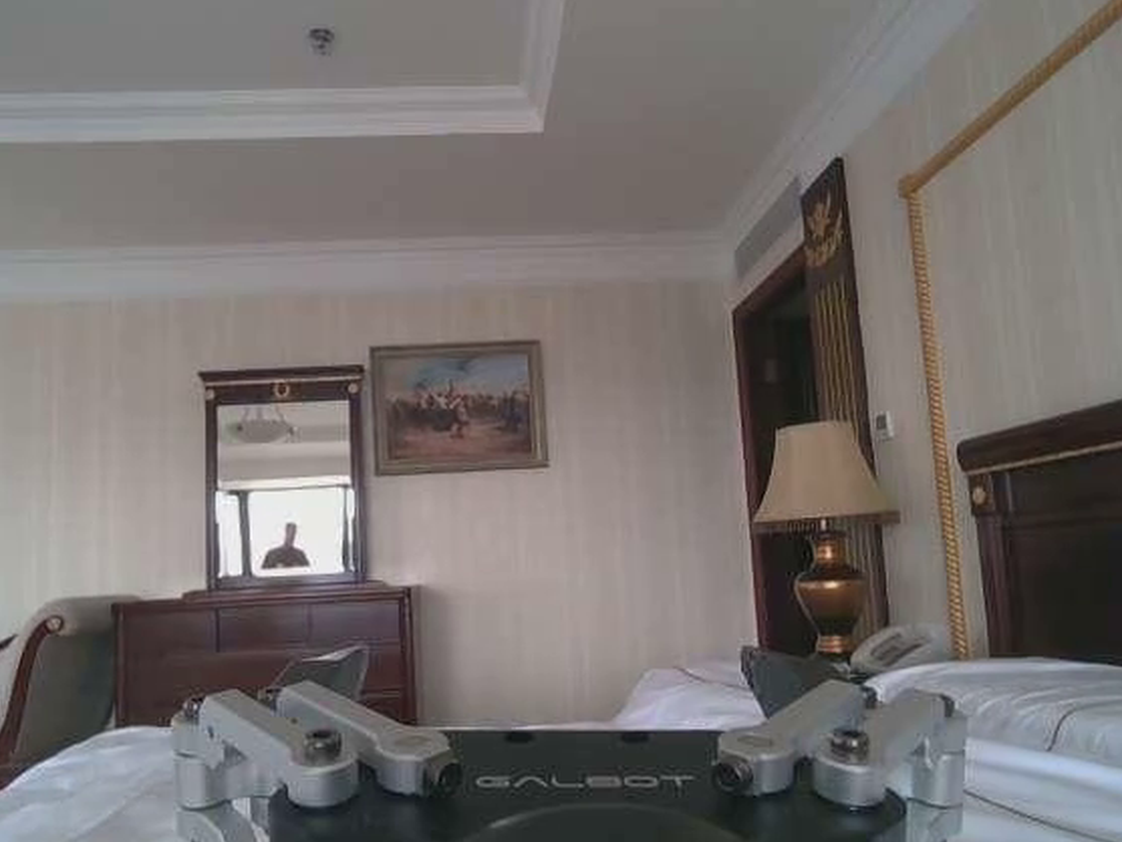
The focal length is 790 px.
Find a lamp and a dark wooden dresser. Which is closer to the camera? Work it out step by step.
Lamp: pixel (820, 480), depth ≈ 233.3 cm
Dark wooden dresser: pixel (202, 641), depth ≈ 305.0 cm
Compare the depths: 233.3 < 305.0
Closer: lamp
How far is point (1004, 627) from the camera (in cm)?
186.8
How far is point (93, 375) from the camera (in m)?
3.620
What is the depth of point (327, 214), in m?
3.403
